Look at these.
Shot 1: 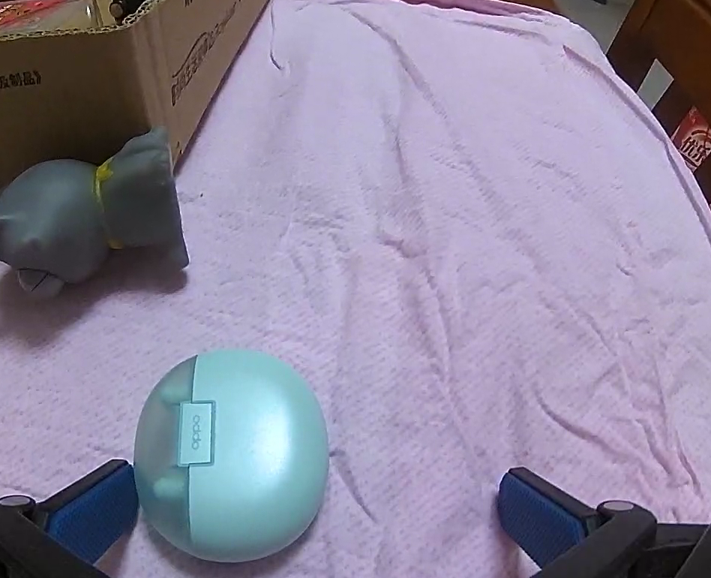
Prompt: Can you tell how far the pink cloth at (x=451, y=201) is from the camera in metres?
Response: 0.218

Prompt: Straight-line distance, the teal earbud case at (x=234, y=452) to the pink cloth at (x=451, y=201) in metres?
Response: 0.134

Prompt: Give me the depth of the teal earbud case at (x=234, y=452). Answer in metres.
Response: 0.129

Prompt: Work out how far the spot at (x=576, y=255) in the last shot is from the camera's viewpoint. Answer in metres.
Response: 0.205

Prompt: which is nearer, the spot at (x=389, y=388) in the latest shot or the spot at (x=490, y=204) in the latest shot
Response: spot at (x=389, y=388) in the latest shot

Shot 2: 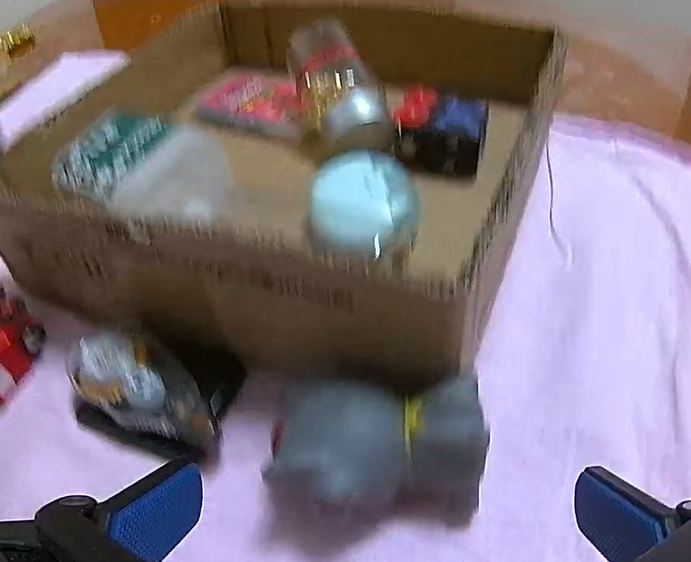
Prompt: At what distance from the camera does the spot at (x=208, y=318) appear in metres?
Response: 0.233

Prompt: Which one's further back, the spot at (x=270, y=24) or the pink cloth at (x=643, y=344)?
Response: spot at (x=270, y=24)

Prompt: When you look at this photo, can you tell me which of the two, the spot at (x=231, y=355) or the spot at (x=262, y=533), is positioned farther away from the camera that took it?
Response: spot at (x=231, y=355)

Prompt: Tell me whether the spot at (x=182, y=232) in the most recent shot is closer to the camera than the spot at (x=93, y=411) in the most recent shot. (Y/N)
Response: Y.

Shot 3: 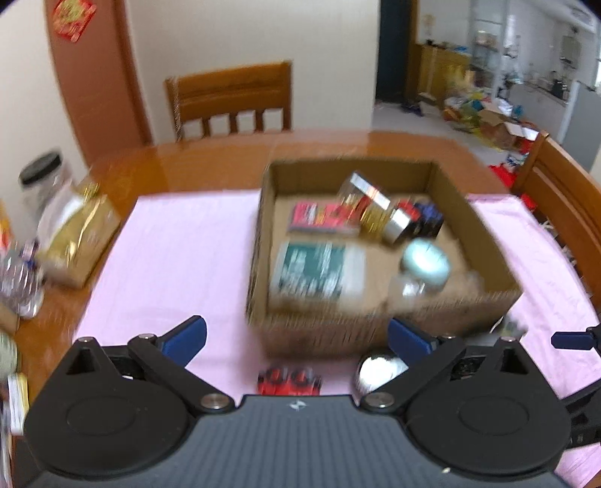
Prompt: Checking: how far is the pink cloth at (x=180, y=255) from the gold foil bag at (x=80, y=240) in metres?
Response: 0.155

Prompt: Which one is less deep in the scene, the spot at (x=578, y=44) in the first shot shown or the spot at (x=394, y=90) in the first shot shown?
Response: spot at (x=394, y=90) in the first shot shown

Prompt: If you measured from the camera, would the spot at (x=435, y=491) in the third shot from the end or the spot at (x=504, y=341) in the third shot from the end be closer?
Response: spot at (x=435, y=491) in the third shot from the end

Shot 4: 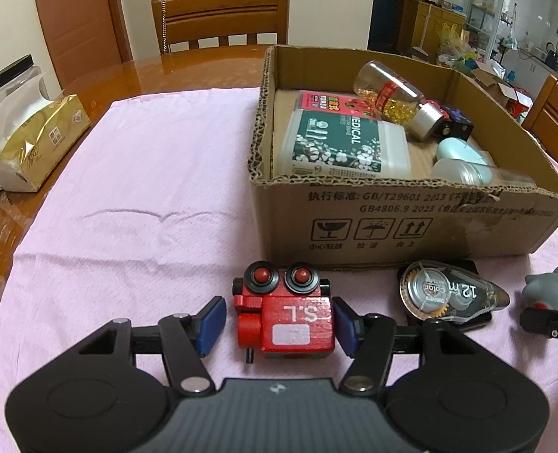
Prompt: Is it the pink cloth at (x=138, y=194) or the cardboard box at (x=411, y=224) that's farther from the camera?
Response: pink cloth

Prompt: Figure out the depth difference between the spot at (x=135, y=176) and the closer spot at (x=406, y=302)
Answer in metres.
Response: 0.088

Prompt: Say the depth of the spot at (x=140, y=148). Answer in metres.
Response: 0.262

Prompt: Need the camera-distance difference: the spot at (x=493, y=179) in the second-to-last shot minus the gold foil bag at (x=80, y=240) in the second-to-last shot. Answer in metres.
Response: 0.171

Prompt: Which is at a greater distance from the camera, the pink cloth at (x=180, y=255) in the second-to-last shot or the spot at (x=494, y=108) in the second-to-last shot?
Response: spot at (x=494, y=108) in the second-to-last shot

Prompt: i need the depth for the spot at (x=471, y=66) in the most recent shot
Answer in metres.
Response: 2.209

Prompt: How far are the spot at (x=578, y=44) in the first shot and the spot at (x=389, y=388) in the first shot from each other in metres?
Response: 0.305

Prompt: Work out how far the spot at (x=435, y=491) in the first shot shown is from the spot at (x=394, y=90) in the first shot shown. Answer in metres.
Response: 0.203

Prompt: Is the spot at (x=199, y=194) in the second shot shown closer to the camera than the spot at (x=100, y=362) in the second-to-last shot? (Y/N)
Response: N.

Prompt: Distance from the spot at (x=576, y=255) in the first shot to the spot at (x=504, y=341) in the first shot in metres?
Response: 0.056

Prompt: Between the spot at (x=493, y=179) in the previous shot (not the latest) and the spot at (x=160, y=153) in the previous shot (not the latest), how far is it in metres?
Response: 0.742

